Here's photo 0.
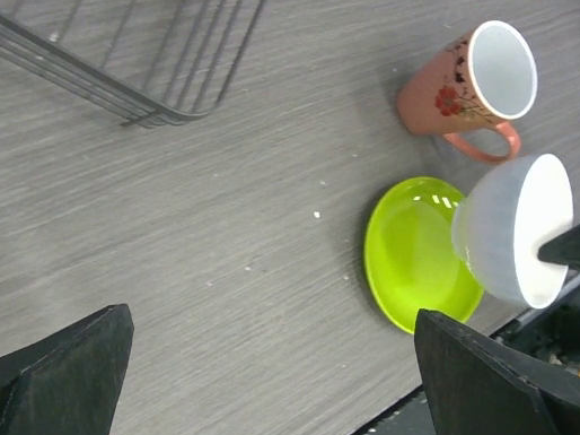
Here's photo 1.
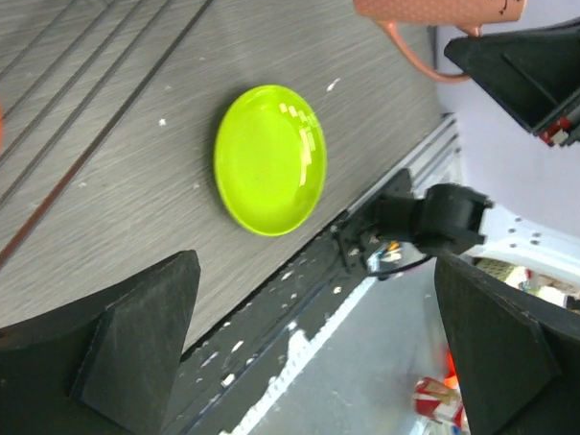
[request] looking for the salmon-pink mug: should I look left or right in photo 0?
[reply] right
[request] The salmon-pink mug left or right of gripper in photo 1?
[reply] right
